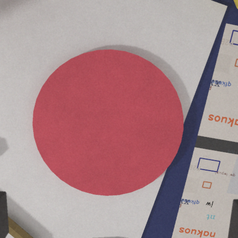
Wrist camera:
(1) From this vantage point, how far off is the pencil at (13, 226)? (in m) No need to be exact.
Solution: Roughly 0.21m
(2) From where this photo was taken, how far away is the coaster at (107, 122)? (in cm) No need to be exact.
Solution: Roughly 20cm
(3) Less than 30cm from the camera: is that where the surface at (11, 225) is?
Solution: Yep
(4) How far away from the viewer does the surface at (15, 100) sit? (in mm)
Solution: Roughly 195mm
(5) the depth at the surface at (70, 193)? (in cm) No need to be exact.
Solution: Roughly 21cm
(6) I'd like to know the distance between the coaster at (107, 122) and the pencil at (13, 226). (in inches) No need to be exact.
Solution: Roughly 4in
